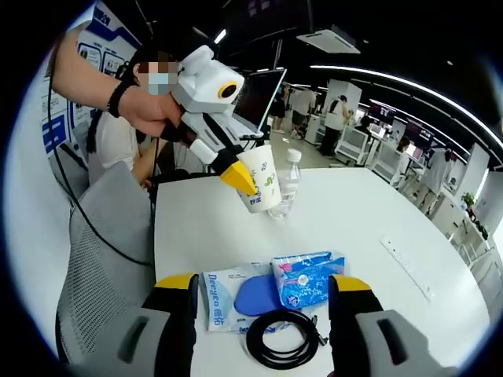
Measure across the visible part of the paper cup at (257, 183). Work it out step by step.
True size: about 8.0 cm
Opposite edges: (250, 150), (263, 209)
Apparent size = sqrt((263 - 250)^2 + (209 - 150)^2) = 60 px
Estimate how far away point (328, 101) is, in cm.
400.8
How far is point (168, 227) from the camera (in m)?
0.347
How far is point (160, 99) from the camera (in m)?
0.161
